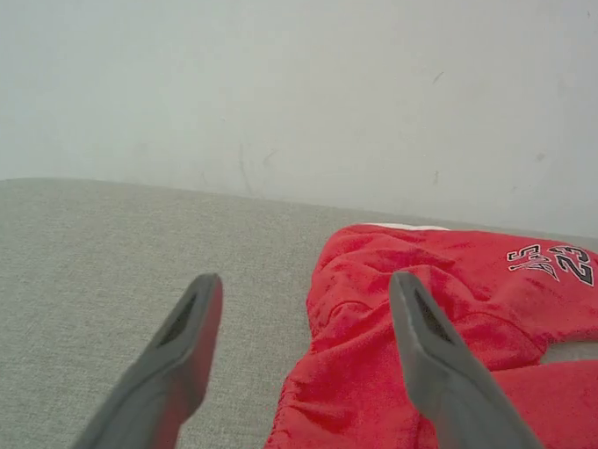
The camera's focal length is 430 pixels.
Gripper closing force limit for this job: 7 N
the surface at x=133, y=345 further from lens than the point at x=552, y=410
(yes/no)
yes
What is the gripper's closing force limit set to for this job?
7 N
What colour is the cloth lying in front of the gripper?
The cloth is red.
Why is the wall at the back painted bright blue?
The wall at the back isn't bright blue; it is a pale, whitish grey.
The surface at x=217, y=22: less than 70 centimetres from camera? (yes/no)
yes
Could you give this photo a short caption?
A robot gripper reaches toward crumpled fabric lying on a plain surface.
